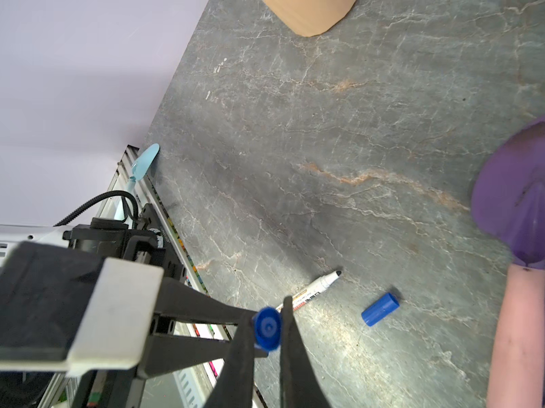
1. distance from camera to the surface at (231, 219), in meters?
0.357
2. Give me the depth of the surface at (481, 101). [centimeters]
20.5
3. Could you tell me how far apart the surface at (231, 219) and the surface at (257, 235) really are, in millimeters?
57
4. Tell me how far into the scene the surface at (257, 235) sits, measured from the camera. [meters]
0.324
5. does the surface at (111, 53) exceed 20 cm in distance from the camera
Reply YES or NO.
YES
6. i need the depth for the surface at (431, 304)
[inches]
8.2
